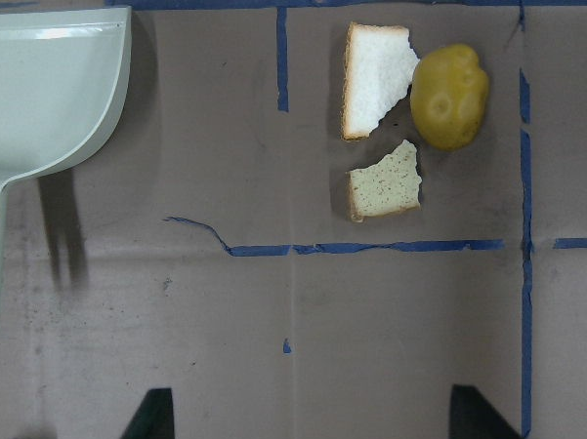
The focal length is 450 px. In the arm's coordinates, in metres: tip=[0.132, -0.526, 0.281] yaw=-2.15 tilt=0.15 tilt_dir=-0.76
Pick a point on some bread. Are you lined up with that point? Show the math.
Bread: at (382, 60)
Going straight down, the gripper lands at: (282, 303)
Error right in the picture ≈ 0.097 m
Error up in the picture ≈ 0.226 m
Picture right, in the arm's axes = (cos(yaw), sin(yaw)) = (cos(-2.15), sin(-2.15)) = (-0.547, -0.837)
Picture up, in the arm's axes = (-sin(yaw), cos(yaw)) = (0.837, -0.547)
Move = error right · picture right + error up · picture up = 0.097 · (-0.547, -0.837) + 0.226 · (0.837, -0.547) = (0.136, -0.205) m
New position = tip + move = (0.132, -0.526) + (0.136, -0.205) = (0.268, -0.731) m
Distance to move = √(0.136² + (-0.205)²) = 0.246 m
Lined up (within 0.02 m)? 0.246 ≥ 0.02, so no
